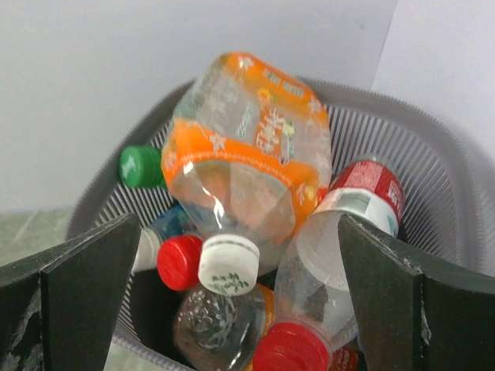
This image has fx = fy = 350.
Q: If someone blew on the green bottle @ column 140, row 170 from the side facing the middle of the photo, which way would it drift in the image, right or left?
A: left
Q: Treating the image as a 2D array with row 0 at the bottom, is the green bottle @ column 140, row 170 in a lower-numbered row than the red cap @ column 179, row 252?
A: no
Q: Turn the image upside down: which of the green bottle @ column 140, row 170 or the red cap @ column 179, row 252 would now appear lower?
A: the green bottle
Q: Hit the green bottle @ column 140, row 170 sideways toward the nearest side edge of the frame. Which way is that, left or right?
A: left
